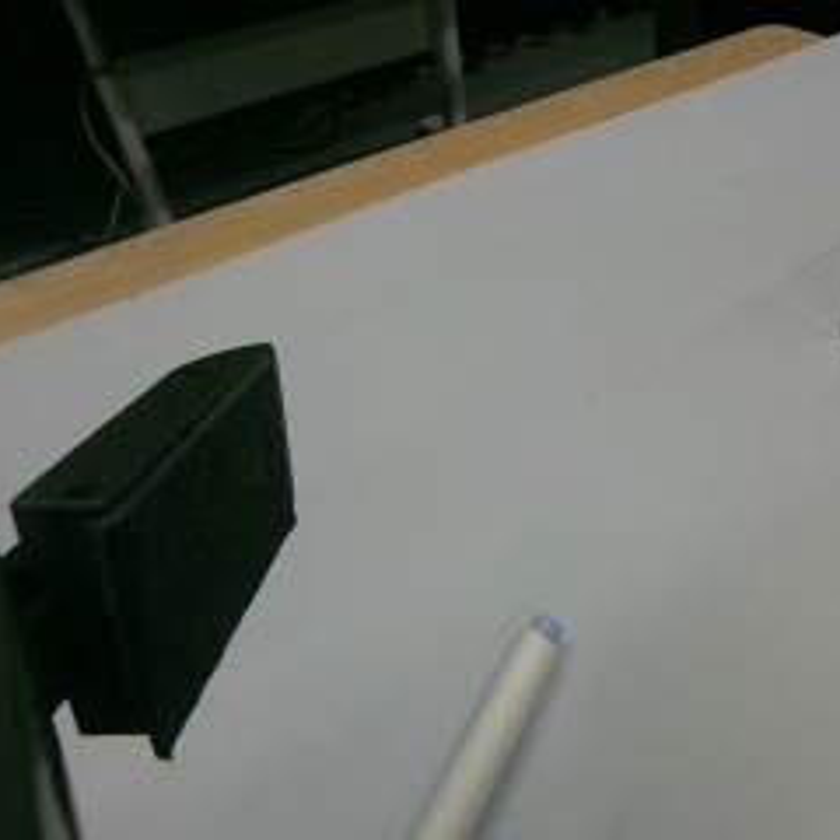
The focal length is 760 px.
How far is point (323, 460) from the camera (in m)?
0.300
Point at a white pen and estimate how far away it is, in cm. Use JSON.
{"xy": [491, 733], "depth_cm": 20.8}
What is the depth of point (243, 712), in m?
0.223
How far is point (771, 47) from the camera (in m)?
0.651
